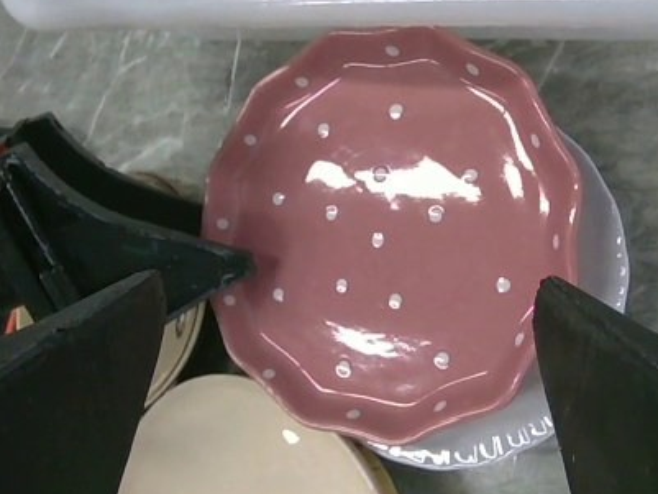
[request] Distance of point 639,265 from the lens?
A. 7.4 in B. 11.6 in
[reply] B
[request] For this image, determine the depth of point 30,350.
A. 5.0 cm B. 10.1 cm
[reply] B
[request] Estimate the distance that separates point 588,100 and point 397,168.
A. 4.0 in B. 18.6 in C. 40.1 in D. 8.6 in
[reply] A
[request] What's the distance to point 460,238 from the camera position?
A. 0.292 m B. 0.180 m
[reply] A
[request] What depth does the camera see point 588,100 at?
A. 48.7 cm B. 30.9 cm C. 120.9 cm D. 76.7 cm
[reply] B
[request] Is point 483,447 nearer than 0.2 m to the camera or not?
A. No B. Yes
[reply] A
